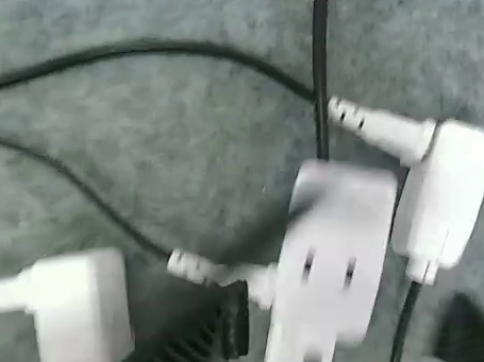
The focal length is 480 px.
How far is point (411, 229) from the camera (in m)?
0.16
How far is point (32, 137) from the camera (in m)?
0.18
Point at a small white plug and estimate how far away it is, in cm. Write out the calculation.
Pixel: (404, 137)
Endpoints: (335, 122), (429, 145)
Apparent size = √((429 − 335)² + (145 − 122)²) = 97 px
True size ≈ 3.5 cm
Depth = focal length × true size ÷ apparent size = 480 × 3.5 ÷ 97 = 17.3 cm
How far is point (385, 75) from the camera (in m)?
0.19
